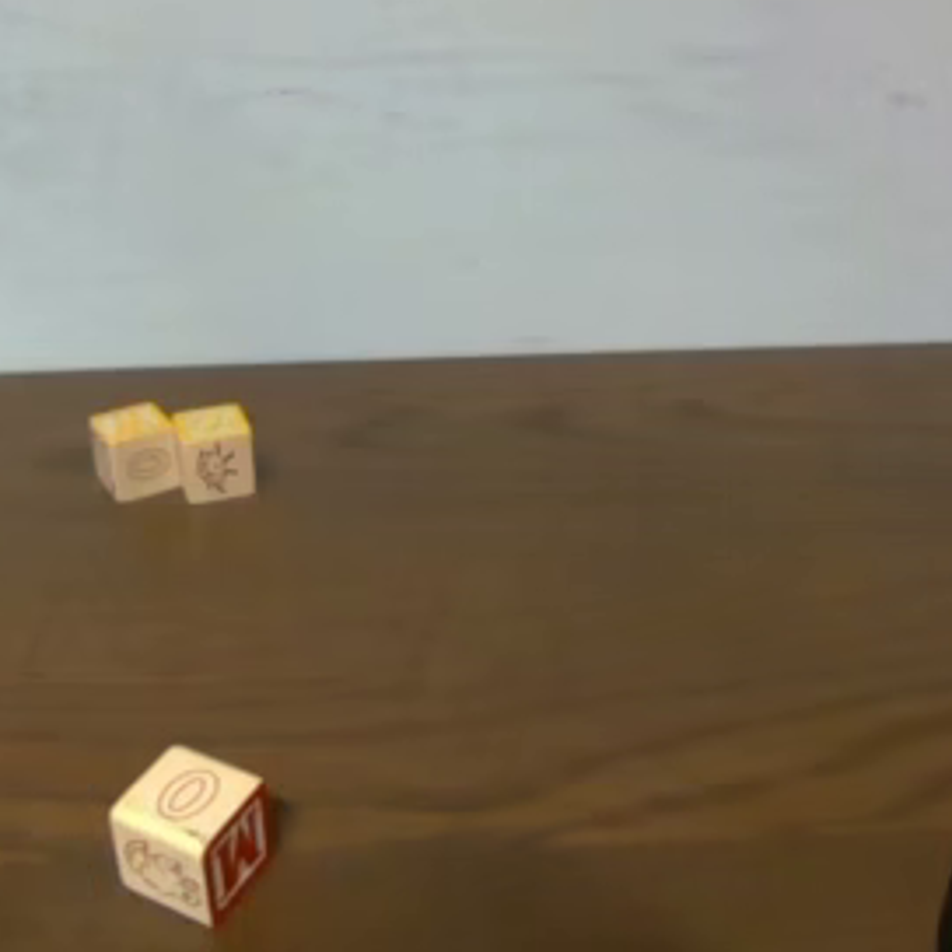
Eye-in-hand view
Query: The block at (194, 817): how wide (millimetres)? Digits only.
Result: 42
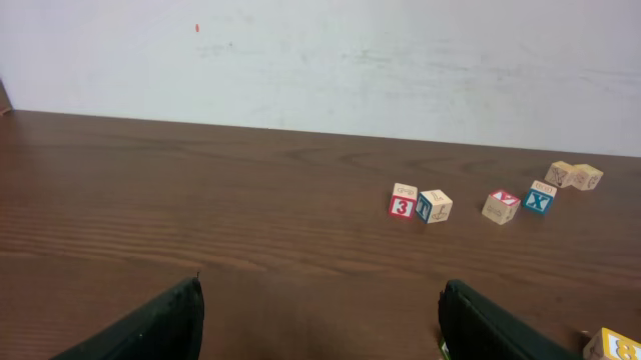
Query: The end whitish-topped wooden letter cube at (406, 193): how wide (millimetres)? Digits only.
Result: 29
